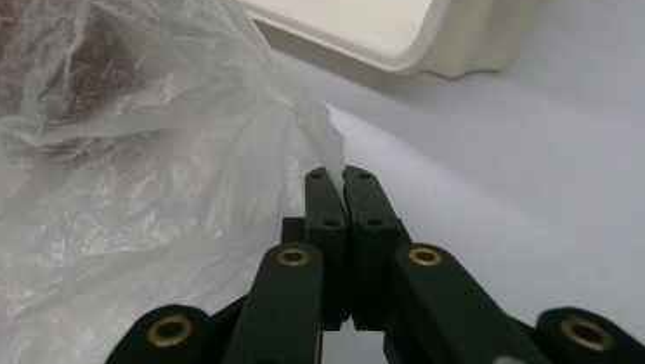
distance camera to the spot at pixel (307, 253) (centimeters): 7.3
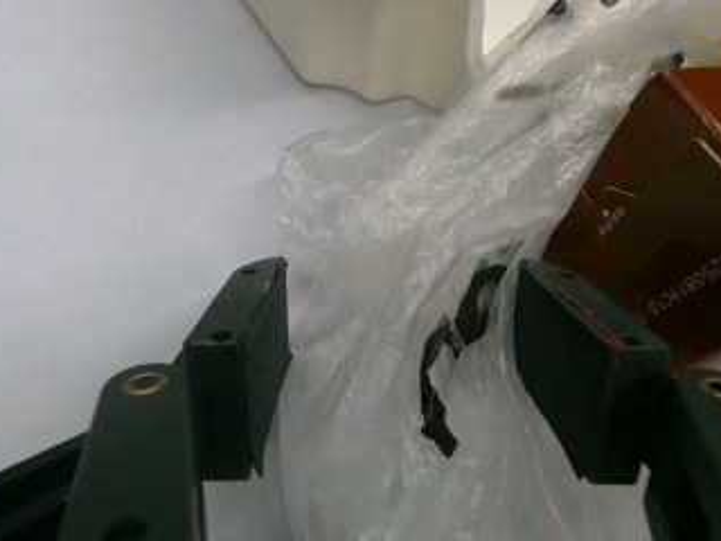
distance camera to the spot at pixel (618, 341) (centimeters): 6.4
